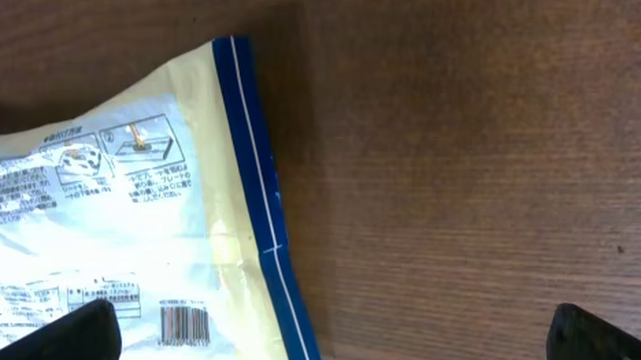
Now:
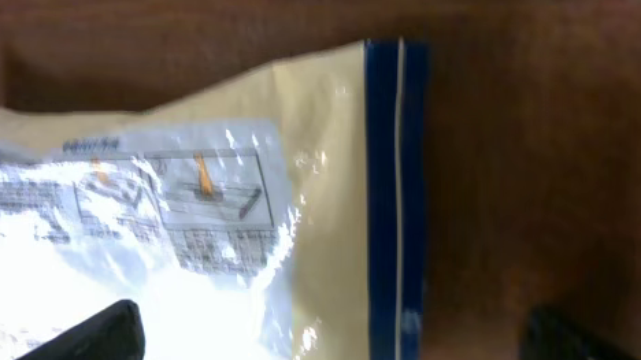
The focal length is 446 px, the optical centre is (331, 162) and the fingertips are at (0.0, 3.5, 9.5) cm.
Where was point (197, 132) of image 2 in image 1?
[128, 109]
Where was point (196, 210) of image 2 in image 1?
[136, 159]
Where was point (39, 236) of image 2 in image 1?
[33, 206]
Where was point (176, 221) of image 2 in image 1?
[125, 171]
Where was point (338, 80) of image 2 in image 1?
[201, 63]
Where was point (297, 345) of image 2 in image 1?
[210, 230]
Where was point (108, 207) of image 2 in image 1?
[80, 173]
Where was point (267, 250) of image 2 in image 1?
[183, 176]
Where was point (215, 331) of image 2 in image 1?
[162, 239]
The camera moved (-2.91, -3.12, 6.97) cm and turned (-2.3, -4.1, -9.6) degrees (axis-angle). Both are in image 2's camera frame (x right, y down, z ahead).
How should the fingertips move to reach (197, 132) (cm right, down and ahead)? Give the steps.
In image 1: (128, 109)
Lens distortion: small
With the camera's turn undone = (128, 109) rotated by (2.3, 4.1, 9.6) degrees = (177, 63)
Disparity in y = 63 − 132 = -69 px
Pixels from centre = 63 − 162 = -99 px
Depth = (focal length × move down − pixels from centre × move ahead) / disparity = (446 × (-3.12) − (-99) × 6.97) / (-69) = (-1391.52 − (-690.03)) / (-69) = -701.49 / (-69) = 10.2 cm
Right of the camera = (x − centre x) × depth / focal length = (197 − 331) × 10.2 / 446 = -3.1 cm
Down from the camera = (y − centre y) × depth / focal length = (132 − 162) × 10.2 / 446 = -0.7 cm
From the fingertips = (right, down, depth) − fingertips = (-3.1, -0.7, 10.2) − (0.0, 3.5, 9.5) = (-3.1, -4.2, 0.7) cm
If I closed now, would that point be between the fingertips? no
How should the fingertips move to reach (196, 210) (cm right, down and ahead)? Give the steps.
In image 1: (136, 159)
Lens distortion: small
With the camera's turn undone = (136, 159) rotated by (2.3, 4.1, 9.6) degrees = (177, 112)
Disparity in y = 112 − 210 = -98 px
Pixels from centre = 112 − 162 = -50 px
Depth = (focal length × move down − pixels from centre × move ahead) / disparity = (446 × (-3.12) − (-50) × 6.97) / (-98) = (-1391.52 − (-348.5)) / (-98) = -1043.02 / (-98) = 10.6 cm
Right of the camera = (x − centre x) × depth / focal length = (196 − 331) × 10.6 / 446 = -3.2 cm
Down from the camera = (y − centre y) × depth / focal length = (210 − 162) × 10.6 / 446 = 1.1 cm
From the fingertips = (right, down, depth) − fingertips = (-3.2, 1.1, 10.6) − (0.0, 3.5, 9.5) = (-3.2, -2.4, 1.1) cm
If I closed now, would that point be between the fingertips? no
